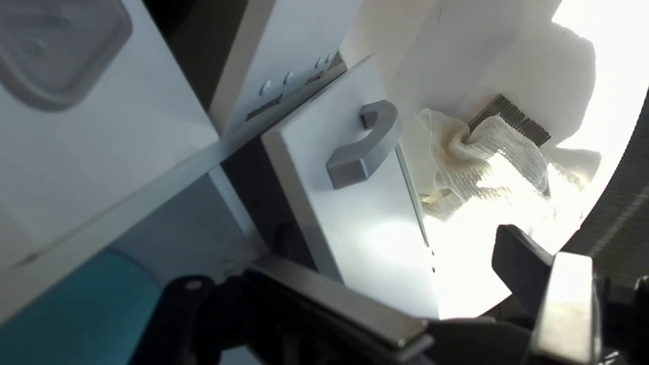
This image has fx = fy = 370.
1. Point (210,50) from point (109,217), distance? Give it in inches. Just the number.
8.6
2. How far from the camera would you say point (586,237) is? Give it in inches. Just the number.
48.6
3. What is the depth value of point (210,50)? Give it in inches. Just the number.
11.0
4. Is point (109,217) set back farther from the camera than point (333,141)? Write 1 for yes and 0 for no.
0
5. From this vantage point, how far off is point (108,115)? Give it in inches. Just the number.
3.8
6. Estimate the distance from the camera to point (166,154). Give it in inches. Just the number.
4.4
